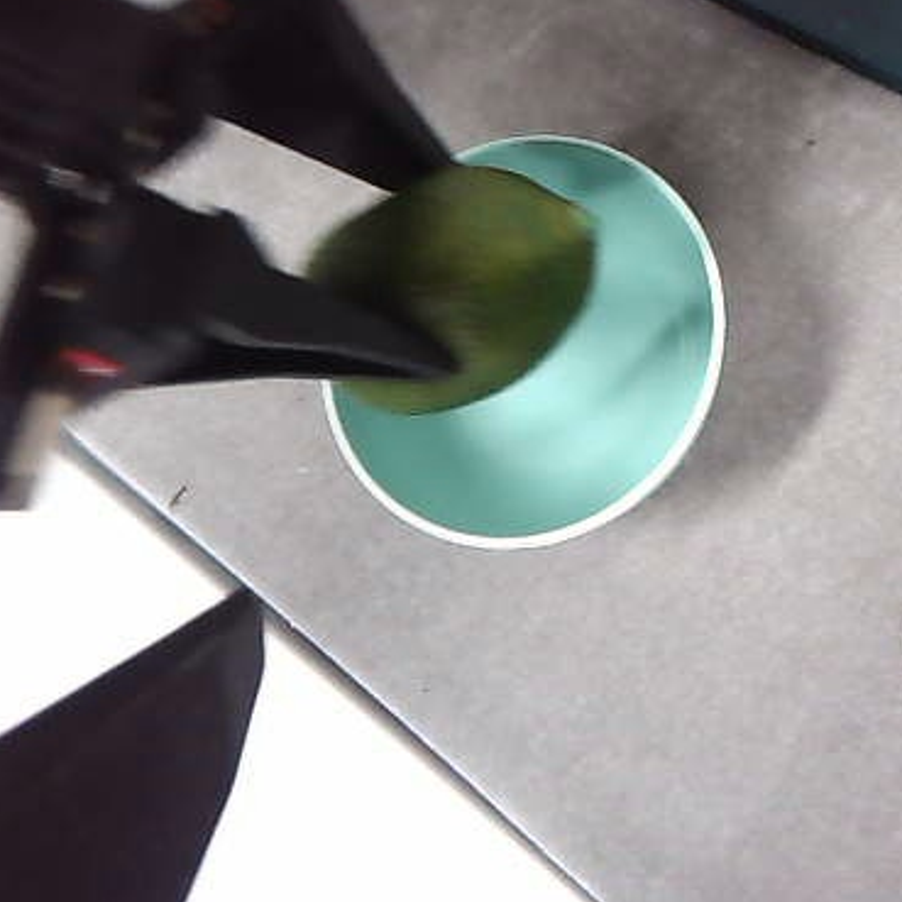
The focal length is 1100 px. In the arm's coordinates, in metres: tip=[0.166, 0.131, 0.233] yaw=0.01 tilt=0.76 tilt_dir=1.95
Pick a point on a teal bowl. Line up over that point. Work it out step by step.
Teal bowl: at (543, 460)
Where the gripper would land: (823, 691)
Gap right in the image: about -0.080 m
Gap up in the image: about 0.069 m
Image right, in the arm's axes = (cos(yaw), sin(yaw)) = (cos(0.01), sin(0.01)) = (1.000, 0.010)
Image up, in the arm's axes = (-sin(yaw), cos(yaw)) = (-0.010, 1.000)
Move = gap right * image right + gap up * image up = -0.080 * (1.000, 0.010) + 0.069 * (-0.010, 1.000) = (-0.081, 0.068) m
New position = tip + move = (0.166, 0.131) + (-0.081, 0.068) = (0.085, 0.199) m
Length of the move = sqrt((-0.081)^2 + 0.068^2) = 0.106 m
Lined up to begin with (within 0.02 m)? 0.106 >= 0.02, so no
